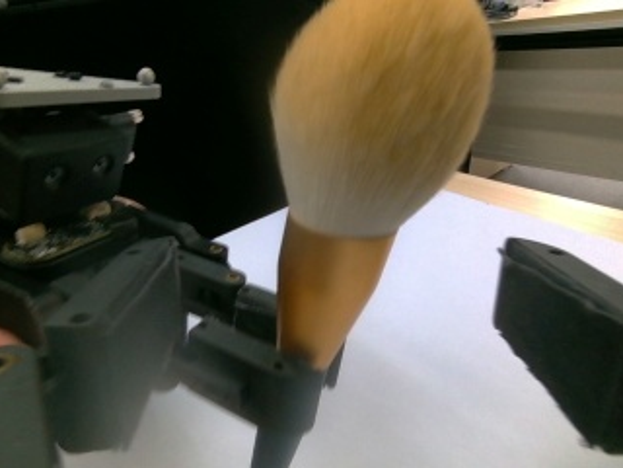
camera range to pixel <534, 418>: 9 inches.
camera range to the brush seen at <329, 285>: 4 inches.
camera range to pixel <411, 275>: 15 inches.
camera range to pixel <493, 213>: 18 inches.
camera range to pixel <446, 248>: 16 inches.
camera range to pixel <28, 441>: 2 inches.
